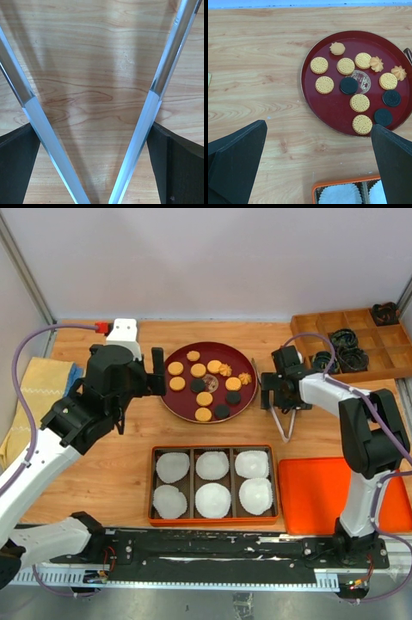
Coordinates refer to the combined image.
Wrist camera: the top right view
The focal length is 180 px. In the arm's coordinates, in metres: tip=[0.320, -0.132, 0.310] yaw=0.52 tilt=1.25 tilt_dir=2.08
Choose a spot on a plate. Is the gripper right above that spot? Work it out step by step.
Plate: pixel (335, 112)
Spot straight below the gripper: (313, 159)
Error right in the picture ≈ 0.052 m
Error up in the picture ≈ 0.112 m
Picture right, in the arm's axes = (cos(yaw), sin(yaw)) = (cos(0.52), sin(0.52)) = (0.868, 0.497)
Picture up, in the arm's axes = (-sin(yaw), cos(yaw)) = (-0.497, 0.868)
Move = error right * picture right + error up * picture up = 0.052 * (0.868, 0.497) + 0.112 * (-0.497, 0.868) = (-0.011, 0.123) m
New position = tip + move = (0.320, -0.132) + (-0.011, 0.123) = (0.309, -0.009) m
Distance to move = sqrt((-0.011)^2 + 0.123^2) = 0.123 m
Lined up (within 0.02 m)? 0.123 >= 0.02, so no
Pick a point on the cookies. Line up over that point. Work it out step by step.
Cookies: pixel (359, 103)
Spot straight below the gripper: (313, 159)
Error right in the picture ≈ 0.112 m
Error up in the picture ≈ 0.135 m
Picture right, in the arm's axes = (cos(yaw), sin(yaw)) = (cos(0.52), sin(0.52)) = (0.868, 0.497)
Picture up, in the arm's axes = (-sin(yaw), cos(yaw)) = (-0.497, 0.868)
Move = error right * picture right + error up * picture up = 0.112 * (0.868, 0.497) + 0.135 * (-0.497, 0.868) = (0.030, 0.173) m
New position = tip + move = (0.320, -0.132) + (0.030, 0.173) = (0.350, 0.041) m
Distance to move = sqrt(0.030^2 + 0.173^2) = 0.176 m
Already lined up (within 0.02 m)? 0.176 >= 0.02, so no
